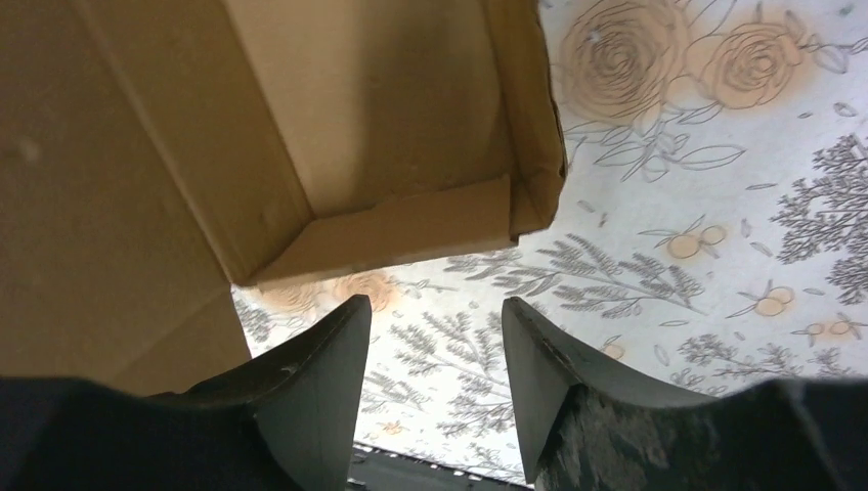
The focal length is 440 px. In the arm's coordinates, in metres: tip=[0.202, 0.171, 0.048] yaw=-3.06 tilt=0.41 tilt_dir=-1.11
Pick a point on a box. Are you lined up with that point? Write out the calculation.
Box: pixel (263, 143)
Spot straight below the gripper: (454, 241)
Offset right in the image: about -0.071 m
Offset up in the image: about 0.044 m
Image right, in the arm's axes = (cos(yaw), sin(yaw)) = (cos(-3.06), sin(-3.06)) = (-0.997, -0.082)
Image up, in the arm's axes = (-sin(yaw), cos(yaw)) = (0.082, -0.997)
Move = offset right * image right + offset up * image up = -0.071 * (-0.997, -0.082) + 0.044 * (0.082, -0.997) = (0.074, -0.038) m
Target = tip + move = (0.202, 0.171) + (0.074, -0.038) = (0.276, 0.133) m
Length of the move = sqrt(0.074^2 + (-0.038)^2) = 0.083 m
Lined up (within 0.02 m)? 0.083 >= 0.02, so no
